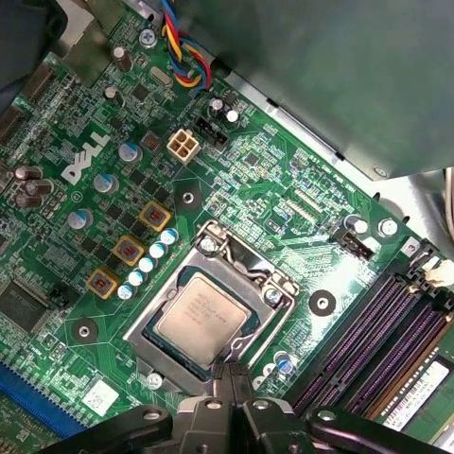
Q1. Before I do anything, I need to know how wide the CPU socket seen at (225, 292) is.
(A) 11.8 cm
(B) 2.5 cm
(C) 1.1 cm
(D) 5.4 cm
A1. D

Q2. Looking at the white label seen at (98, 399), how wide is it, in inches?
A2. 0.5 in.

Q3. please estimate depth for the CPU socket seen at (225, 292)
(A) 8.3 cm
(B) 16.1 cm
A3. B

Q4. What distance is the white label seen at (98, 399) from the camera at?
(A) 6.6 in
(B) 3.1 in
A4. A

